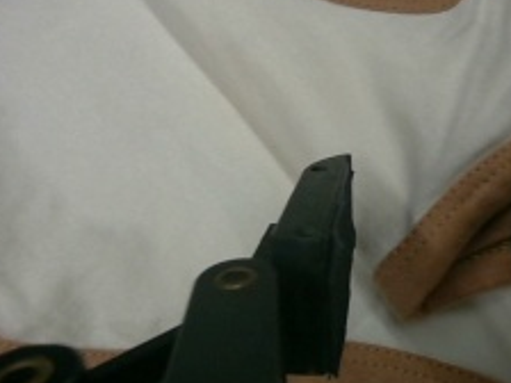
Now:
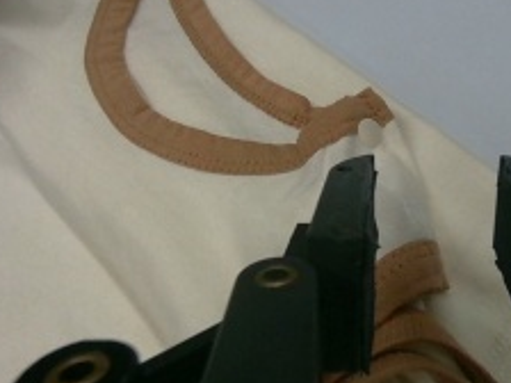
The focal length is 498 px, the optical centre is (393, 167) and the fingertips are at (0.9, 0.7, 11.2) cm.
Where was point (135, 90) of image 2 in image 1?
out of view
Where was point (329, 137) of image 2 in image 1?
out of view
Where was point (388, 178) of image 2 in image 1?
out of view
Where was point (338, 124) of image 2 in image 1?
out of view
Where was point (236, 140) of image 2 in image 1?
out of view
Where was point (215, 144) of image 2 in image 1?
out of view
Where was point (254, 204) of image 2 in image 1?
[397, 45]
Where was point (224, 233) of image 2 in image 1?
[363, 76]
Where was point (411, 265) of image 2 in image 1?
out of view
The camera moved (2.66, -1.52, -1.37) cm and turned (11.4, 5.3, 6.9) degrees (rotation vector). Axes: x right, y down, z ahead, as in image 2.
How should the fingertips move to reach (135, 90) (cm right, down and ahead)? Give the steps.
Match in image 1: out of view, so can't triangulate
Depth by eye ≈ 17.2 cm
Right of the camera = (x − centre x) × depth ÷ focal length = (135 − 393) × 17.2 ÷ 498 = -8.9 cm
Down from the camera = (y − centre y) × depth ÷ focal length = (90 − 167) × 17.2 ÷ 498 = -2.7 cm
Offset = (right, down, depth) − fingertips = (-8.9, -2.7, 17.2) − (0.9, 0.7, 11.2) = (-9.8, -3.4, 6.0) cm
Would closing now pinch that exact spot? no
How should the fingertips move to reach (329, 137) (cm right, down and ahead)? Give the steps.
Match in image 1: out of view, so can't triangulate
Depth by eye ≈ 15.7 cm
Right of the camera = (x − centre x) × depth ÷ focal length = (329 − 393) × 15.7 ÷ 498 = -2.0 cm
Down from the camera = (y − centre y) × depth ÷ focal length = (137 − 167) × 15.7 ÷ 498 = -0.9 cm
Offset = (right, down, depth) − fingertips = (-2.0, -0.9, 15.7) − (0.9, 0.7, 11.2) = (-2.9, -1.6, 4.5) cm
Would closing now pinch that exact spot? no
